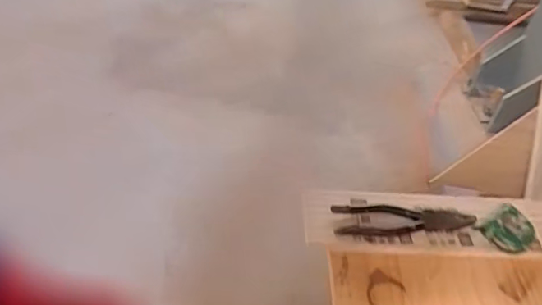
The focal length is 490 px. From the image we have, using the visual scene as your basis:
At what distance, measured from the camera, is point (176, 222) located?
190.2 cm

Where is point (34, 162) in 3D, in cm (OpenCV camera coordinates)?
(-94.8, 4.1, 198.0)

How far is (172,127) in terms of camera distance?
6.159ft

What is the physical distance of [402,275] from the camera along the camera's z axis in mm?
624

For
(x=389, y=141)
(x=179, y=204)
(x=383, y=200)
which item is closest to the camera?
(x=383, y=200)

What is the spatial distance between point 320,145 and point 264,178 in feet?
0.817

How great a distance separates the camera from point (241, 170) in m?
1.880

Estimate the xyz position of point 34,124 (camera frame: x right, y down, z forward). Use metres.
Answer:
(-0.994, -0.119, 2.069)

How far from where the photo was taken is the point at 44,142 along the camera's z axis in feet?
6.796

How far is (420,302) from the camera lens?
60.5 cm

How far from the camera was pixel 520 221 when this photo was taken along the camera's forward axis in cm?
62.8

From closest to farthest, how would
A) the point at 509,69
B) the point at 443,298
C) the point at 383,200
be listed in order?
the point at 443,298
the point at 383,200
the point at 509,69

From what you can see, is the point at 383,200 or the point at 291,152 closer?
the point at 383,200

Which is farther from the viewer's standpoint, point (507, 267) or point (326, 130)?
point (326, 130)

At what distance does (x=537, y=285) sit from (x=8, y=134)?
6.610 ft

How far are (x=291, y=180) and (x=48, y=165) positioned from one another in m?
0.983

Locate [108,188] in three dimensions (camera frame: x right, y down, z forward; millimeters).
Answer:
(-638, 144, 1938)

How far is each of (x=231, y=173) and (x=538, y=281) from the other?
4.424 feet

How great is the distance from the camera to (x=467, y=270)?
0.633m

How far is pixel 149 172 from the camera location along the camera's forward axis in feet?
6.318

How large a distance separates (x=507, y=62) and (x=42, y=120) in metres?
1.747

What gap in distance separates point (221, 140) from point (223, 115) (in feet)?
0.332

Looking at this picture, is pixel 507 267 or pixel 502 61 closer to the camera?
pixel 507 267
